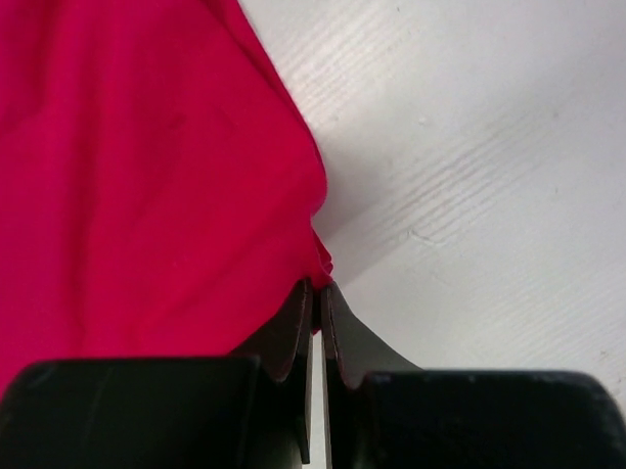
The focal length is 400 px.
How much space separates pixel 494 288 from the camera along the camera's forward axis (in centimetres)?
19.6

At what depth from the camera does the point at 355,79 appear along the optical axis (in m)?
0.176

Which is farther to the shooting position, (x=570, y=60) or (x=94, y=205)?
(x=94, y=205)

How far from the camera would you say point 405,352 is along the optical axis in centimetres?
20.8

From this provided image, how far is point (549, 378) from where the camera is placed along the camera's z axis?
0.034 m

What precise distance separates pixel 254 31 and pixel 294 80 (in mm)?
26

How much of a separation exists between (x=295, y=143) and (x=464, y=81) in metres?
0.078

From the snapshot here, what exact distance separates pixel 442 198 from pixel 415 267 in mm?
35

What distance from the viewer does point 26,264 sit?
0.681 feet

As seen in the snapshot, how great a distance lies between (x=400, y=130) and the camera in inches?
7.09

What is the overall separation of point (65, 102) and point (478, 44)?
18.4cm

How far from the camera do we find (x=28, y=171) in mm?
194

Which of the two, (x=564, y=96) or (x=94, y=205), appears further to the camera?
(x=94, y=205)

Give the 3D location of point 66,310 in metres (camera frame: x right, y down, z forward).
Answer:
(-0.130, 0.040, 0.212)

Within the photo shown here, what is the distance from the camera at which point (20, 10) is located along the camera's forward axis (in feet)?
0.580

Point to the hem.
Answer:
(318, 287)

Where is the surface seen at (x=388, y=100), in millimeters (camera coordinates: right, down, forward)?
(33, -59, 177)
